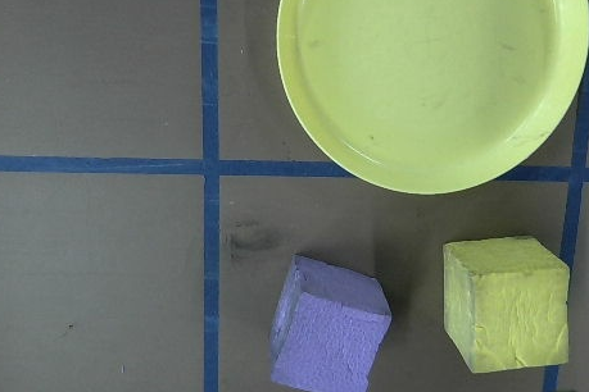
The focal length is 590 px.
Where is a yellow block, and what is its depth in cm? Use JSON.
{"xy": [506, 304], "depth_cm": 34.1}
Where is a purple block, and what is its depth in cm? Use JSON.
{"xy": [329, 329], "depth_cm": 33.6}
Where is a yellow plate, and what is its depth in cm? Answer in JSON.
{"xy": [434, 32], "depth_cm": 36.1}
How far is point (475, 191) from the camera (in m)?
0.386
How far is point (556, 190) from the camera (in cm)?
38.8
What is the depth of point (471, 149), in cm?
37.5
